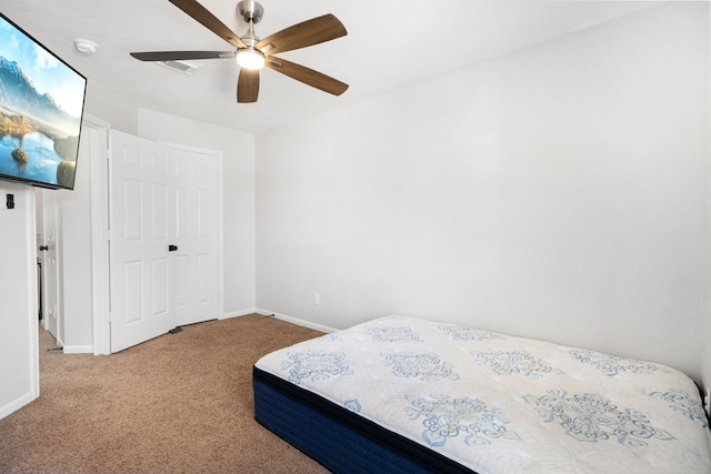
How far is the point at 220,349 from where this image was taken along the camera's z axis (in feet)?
10.8

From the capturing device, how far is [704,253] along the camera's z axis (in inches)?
72.8

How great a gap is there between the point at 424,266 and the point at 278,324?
198 cm

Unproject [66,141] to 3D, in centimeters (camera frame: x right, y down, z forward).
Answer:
(-185, -61, 224)

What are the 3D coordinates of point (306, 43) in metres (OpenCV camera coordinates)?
(-0.26, -1.03, 1.88)

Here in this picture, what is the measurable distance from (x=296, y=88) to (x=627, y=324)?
3046mm

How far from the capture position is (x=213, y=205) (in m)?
4.32

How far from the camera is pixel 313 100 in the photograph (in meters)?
3.46

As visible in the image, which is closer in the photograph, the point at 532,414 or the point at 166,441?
the point at 532,414

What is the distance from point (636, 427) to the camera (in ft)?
4.39

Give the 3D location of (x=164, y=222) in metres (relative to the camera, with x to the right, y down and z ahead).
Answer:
(-2.03, -0.15, 3.74)

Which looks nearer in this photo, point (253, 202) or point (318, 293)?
point (318, 293)

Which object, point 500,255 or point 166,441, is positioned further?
point 500,255

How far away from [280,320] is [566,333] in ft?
10.0

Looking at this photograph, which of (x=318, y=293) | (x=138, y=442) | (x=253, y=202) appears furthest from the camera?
(x=253, y=202)

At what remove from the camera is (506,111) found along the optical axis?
2.55 meters

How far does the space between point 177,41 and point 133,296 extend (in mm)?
2323

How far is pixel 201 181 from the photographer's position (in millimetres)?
4207

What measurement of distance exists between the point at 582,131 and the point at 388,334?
1.85 meters

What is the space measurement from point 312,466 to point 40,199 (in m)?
4.07

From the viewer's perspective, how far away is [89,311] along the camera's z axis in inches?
125

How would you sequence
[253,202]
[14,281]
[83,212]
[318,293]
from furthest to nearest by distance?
1. [253,202]
2. [318,293]
3. [83,212]
4. [14,281]

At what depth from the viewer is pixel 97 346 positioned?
10.2ft
